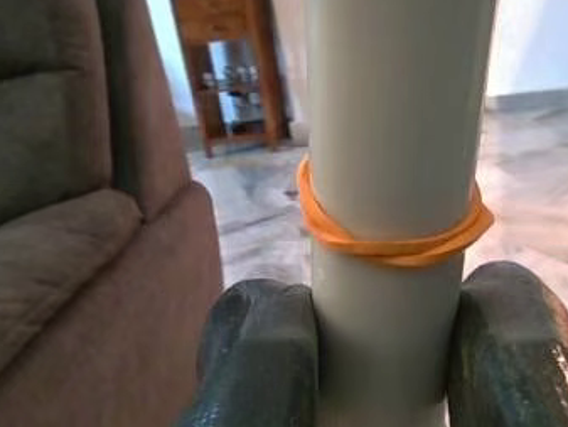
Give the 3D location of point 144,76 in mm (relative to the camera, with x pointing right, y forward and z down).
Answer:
(-215, 1105, -209)

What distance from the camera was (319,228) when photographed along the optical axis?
0.083 m

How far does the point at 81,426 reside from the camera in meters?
0.874

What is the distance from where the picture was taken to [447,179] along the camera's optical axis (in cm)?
7.8

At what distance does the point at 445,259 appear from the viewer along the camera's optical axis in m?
0.083

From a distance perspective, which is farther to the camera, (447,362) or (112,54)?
(112,54)

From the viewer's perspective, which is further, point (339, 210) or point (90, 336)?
point (90, 336)

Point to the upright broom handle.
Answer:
(386, 201)

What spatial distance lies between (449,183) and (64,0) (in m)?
0.992

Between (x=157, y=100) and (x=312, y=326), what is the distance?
1.081m

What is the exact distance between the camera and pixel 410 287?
0.272 ft

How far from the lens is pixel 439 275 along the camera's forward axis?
0.084 meters

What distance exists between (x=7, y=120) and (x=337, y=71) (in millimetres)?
979

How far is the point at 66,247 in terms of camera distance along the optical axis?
903 mm

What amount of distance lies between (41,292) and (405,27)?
0.854m

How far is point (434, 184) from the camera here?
0.077 metres

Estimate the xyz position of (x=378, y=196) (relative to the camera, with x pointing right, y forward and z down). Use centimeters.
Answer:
(1.1, 7.7, -0.2)

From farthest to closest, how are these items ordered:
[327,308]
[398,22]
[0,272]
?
[0,272] → [327,308] → [398,22]

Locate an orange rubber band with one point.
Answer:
(390, 240)
